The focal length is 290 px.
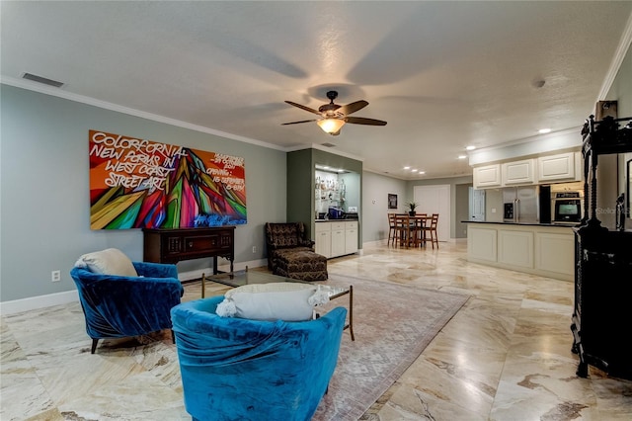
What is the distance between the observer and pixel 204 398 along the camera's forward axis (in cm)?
136

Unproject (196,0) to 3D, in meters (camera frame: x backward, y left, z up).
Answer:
(-1.95, 0.81, 1.41)

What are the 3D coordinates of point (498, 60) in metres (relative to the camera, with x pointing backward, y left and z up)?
(-2.69, -1.69, 1.39)

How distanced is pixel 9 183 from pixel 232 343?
363cm

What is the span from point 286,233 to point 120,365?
151 inches

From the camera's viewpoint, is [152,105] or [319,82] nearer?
[319,82]

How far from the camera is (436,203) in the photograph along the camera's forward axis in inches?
435

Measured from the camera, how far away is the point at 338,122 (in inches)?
131

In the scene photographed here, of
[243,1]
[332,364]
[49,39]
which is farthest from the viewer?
[49,39]

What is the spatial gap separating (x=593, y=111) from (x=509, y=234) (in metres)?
2.48

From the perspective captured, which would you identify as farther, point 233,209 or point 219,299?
point 233,209

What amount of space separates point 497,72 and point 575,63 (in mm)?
649

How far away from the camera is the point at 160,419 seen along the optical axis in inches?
62.4

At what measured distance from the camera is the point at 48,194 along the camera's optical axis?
3.39 m

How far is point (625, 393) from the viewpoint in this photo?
184 centimetres

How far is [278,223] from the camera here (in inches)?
230

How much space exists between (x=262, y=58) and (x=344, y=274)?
3.74 m

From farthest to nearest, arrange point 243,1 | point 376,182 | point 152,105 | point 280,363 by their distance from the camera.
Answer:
point 376,182 > point 152,105 > point 243,1 > point 280,363

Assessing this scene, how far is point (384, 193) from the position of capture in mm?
10297

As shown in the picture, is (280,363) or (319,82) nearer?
(280,363)

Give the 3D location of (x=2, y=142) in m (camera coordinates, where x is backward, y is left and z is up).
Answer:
(-3.10, 3.35, 0.72)

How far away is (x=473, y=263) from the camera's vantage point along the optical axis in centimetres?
630

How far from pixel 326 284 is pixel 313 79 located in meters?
2.89
